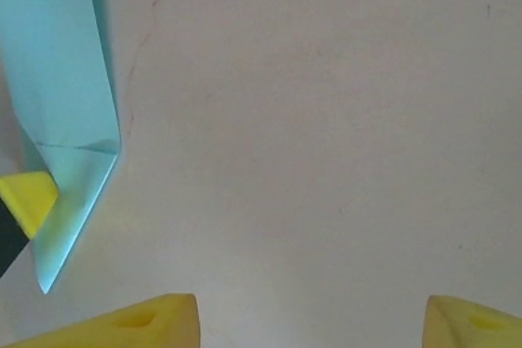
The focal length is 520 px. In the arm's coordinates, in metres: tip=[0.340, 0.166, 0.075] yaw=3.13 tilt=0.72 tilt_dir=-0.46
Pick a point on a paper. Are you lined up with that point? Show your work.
Paper: pixel (58, 44)
Going straight down, the gripper lands at: (450, 226)
Offset right in the picture ≈ -0.207 m
Offset up in the picture ≈ 0.048 m
Picture right, in the arm's axes = (cos(yaw), sin(yaw)) = (cos(3.13), sin(3.13)) = (-1.000, 0.012)
Picture up, in the arm's axes = (-sin(yaw), cos(yaw)) = (-0.012, -1.000)
Move = offset right × picture right + offset up × picture up = -0.207 × (-1.000, 0.012) + 0.048 × (-0.012, -1.000) = (0.206, -0.050) m
Target = tip + move = (0.340, 0.166) + (0.206, -0.050) = (0.546, 0.116) m
Length of the move = √(0.206² + (-0.050)²) = 0.212 m
Lined up (within 0.02 m)? 0.212 ≥ 0.02, so no
